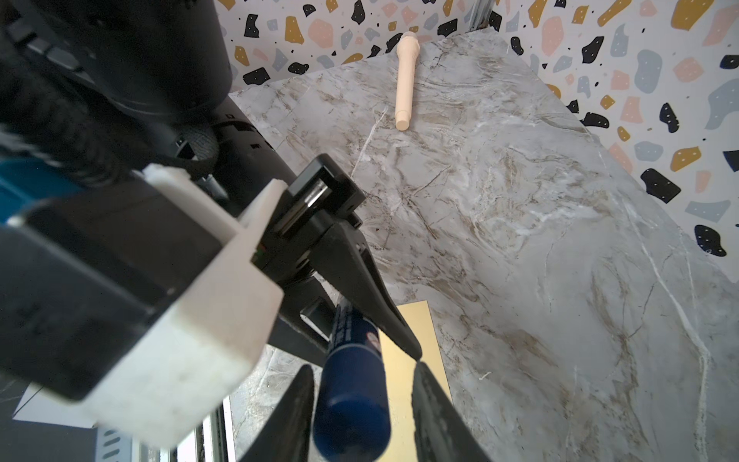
fingertips → the dark blue glue stick at (352, 412) - 1.5 cm
